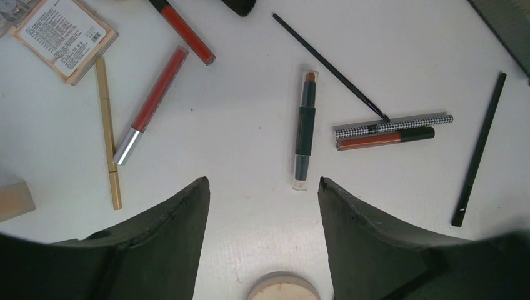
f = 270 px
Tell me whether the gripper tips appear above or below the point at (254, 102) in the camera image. below
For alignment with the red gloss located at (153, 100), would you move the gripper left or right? left
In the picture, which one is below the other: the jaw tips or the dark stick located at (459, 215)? the dark stick located at (459, 215)
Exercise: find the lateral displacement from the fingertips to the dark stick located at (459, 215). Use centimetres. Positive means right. 21.8
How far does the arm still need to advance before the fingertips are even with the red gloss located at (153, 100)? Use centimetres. 12.5
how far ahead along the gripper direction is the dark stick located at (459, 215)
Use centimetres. 5.2
